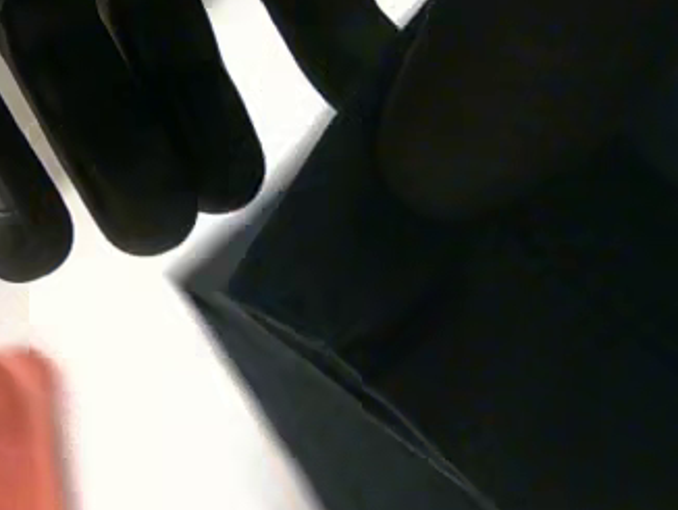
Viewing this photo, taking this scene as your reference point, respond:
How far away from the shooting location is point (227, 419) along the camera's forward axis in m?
0.33

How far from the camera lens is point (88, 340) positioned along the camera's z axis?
46.3 centimetres

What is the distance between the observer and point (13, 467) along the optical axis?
1.276 ft

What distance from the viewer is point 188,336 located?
393mm

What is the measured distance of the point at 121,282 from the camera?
0.48m

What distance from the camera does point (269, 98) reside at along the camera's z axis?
501 millimetres

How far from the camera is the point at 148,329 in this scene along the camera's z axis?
0.42m

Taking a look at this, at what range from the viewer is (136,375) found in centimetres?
40.3
